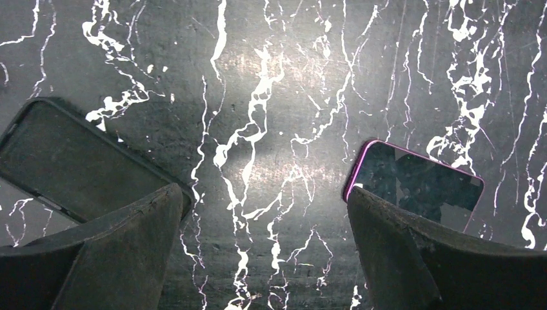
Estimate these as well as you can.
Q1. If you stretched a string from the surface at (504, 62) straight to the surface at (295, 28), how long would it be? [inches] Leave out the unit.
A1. 9

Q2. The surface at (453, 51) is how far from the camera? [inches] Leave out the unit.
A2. 10

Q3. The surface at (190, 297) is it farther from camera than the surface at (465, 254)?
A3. yes

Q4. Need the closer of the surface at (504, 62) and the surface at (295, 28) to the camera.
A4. surface at (295, 28)

